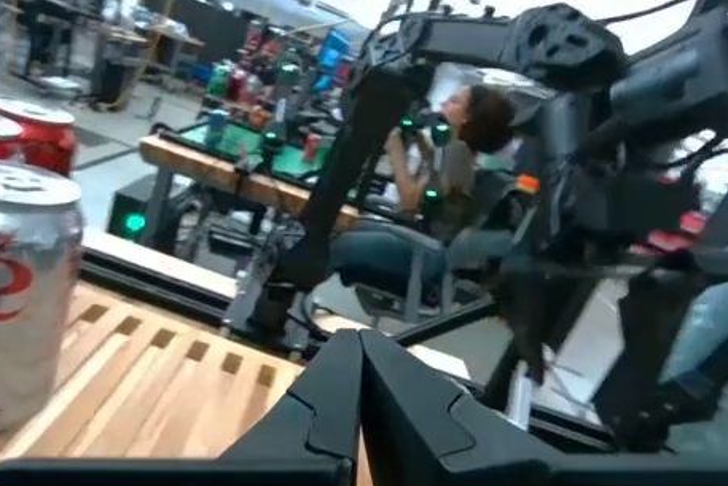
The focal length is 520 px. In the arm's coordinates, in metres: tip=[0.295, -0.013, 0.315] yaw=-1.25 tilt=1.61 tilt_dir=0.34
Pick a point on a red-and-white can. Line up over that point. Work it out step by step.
Red-and-white can: pixel (18, 220)
Going straight down, the gripper lands: below the image
Offset right in the image ≈ -0.130 m
Offset up in the image ≈ 0.114 m
Image right, in the arm's axes = (cos(yaw), sin(yaw)) = (cos(-1.25), sin(-1.25)) = (0.315, -0.949)
Image up, in the arm's axes = (-sin(yaw), cos(yaw)) = (0.949, 0.315)
Move = offset right · image right + offset up · image up = -0.130 · (0.315, -0.949) + 0.114 · (0.949, 0.315) = (0.067, 0.159) m
Goal = tip + move = (0.295, -0.013) + (0.067, 0.159) = (0.362, 0.146) m
Length of the move = √(0.067² + 0.159²) = 0.173 m
Lined up before moving (within 0.02 m)? 0.173 ≥ 0.02, so no
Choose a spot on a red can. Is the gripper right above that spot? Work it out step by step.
Red can: pixel (46, 141)
Going straight down, the gripper lands: below the image
Offset right in the image ≈ -0.185 m
Offset up in the image ≈ 0.246 m
Image right, in the arm's axes = (cos(yaw), sin(yaw)) = (cos(-1.25), sin(-1.25)) = (0.315, -0.949)
Image up, in the arm's axes = (-sin(yaw), cos(yaw)) = (0.949, 0.315)
Move = offset right · image right + offset up · image up = -0.185 · (0.315, -0.949) + 0.246 · (0.949, 0.315) = (0.175, 0.253) m
Goal = tip + move = (0.295, -0.013) + (0.175, 0.253) = (0.470, 0.240) m
Length of the move = √(0.175² + 0.253²) = 0.308 m
Lined up (within 0.02 m)? 0.308 ≥ 0.02, so no
